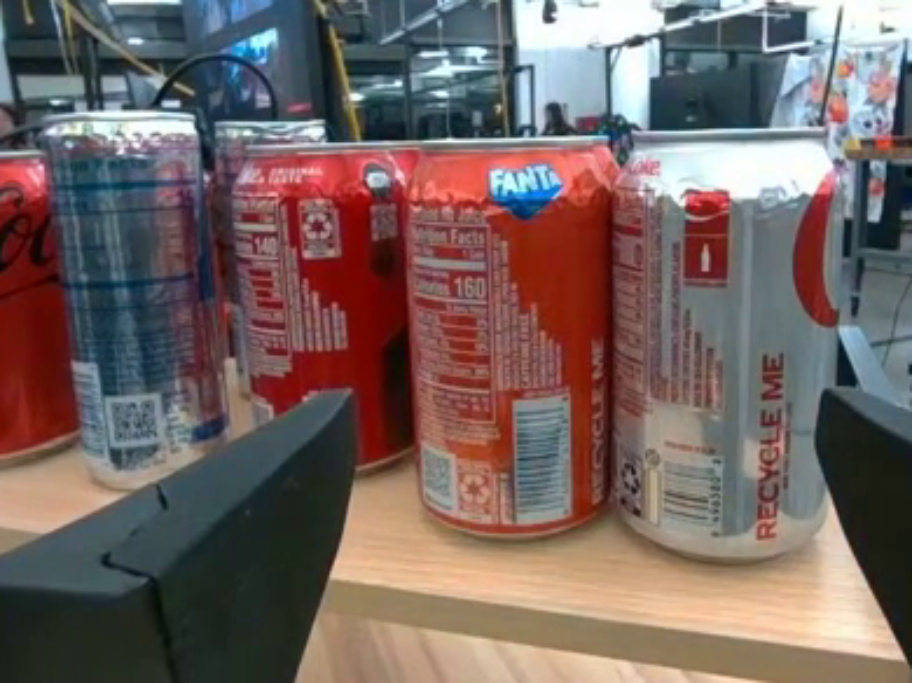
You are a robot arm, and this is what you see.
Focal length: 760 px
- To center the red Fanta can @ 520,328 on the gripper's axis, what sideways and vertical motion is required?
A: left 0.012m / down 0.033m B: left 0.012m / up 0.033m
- A
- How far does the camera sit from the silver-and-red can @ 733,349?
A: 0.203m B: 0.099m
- A
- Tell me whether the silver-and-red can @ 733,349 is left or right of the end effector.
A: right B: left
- A
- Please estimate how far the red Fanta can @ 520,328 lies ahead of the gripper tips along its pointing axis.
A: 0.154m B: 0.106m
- B
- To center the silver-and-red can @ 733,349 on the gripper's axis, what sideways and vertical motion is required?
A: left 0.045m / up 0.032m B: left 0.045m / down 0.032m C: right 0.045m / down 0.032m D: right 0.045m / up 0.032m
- C
